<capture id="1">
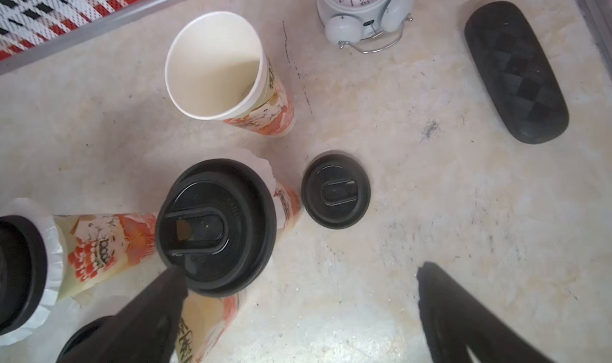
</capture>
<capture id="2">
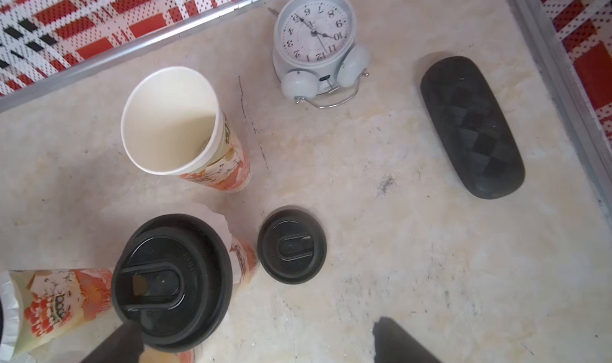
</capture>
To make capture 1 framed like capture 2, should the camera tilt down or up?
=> up
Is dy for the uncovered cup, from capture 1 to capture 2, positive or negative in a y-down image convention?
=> positive
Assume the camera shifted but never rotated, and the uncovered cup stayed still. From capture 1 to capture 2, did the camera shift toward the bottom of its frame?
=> no
